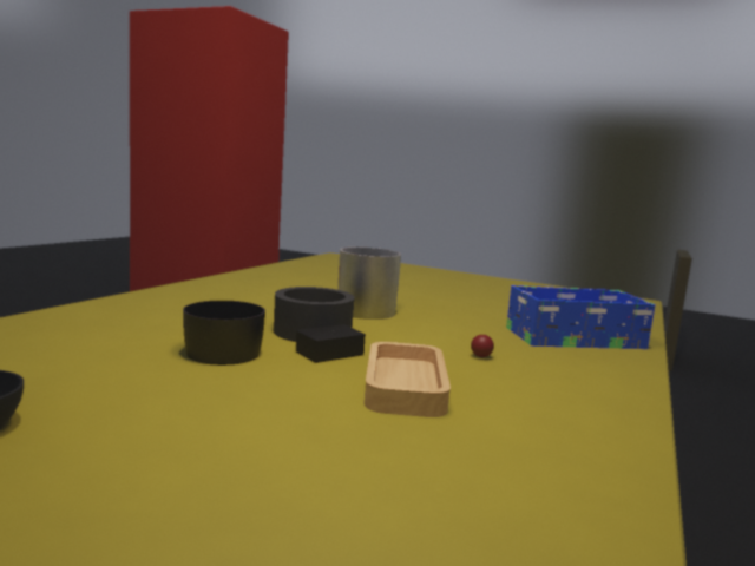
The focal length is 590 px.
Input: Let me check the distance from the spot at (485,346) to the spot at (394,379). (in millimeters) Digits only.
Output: 147
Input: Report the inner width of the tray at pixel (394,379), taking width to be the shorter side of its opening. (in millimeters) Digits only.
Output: 61
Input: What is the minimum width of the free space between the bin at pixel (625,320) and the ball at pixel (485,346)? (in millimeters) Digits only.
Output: 82
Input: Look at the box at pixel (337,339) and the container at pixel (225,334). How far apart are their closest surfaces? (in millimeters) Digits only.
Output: 35
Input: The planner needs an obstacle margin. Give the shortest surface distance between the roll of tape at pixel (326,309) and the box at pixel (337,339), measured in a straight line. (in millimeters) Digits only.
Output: 11
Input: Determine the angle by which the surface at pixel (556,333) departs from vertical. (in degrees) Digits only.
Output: 0
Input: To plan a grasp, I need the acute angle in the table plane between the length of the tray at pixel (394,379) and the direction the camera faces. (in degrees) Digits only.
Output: 1
